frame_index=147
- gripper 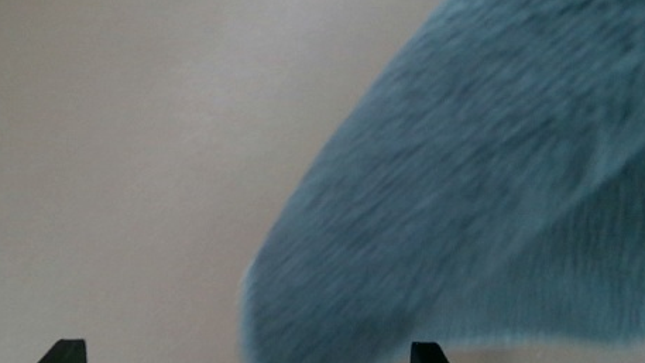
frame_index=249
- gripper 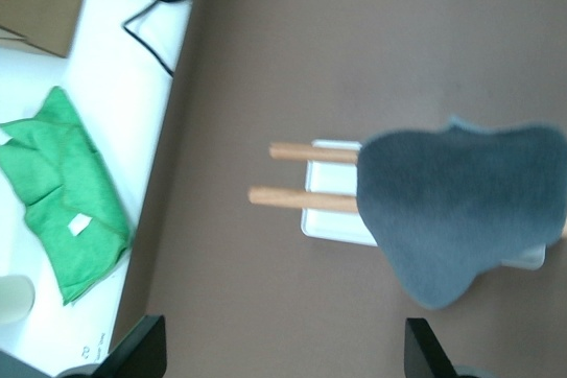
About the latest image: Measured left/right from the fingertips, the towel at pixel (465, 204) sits 0.111 m to the right.
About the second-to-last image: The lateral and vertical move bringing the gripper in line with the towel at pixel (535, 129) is 0.070 m to the right and 0.069 m up.
